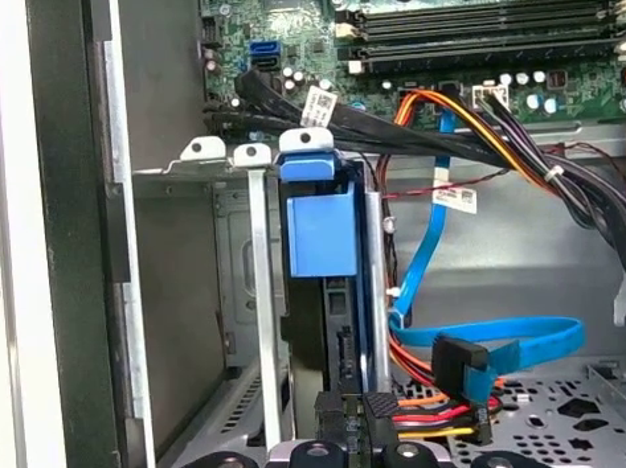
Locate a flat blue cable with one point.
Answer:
[496, 335]

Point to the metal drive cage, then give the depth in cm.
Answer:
(236,290), 33.6 cm

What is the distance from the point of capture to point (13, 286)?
36.5cm

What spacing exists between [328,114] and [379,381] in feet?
0.39

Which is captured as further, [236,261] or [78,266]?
[236,261]

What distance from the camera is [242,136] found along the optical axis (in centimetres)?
31.1

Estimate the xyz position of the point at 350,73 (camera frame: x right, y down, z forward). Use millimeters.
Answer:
(22, -94, 302)

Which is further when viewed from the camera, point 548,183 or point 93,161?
point 548,183

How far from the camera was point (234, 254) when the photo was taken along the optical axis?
334 mm

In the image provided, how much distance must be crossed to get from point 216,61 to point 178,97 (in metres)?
0.06

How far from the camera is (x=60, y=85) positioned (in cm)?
16.1

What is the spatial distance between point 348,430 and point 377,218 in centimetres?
7.1

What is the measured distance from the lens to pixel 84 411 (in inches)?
6.68

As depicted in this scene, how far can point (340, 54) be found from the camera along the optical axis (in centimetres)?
29.4

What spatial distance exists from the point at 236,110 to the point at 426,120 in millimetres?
109

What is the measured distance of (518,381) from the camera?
0.31 meters

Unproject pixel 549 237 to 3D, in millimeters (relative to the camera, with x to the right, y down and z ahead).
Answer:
(144, 2, 316)

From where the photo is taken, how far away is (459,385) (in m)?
0.17

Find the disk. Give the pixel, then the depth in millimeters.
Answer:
[319,228], 171 millimeters

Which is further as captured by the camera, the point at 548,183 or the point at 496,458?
the point at 548,183
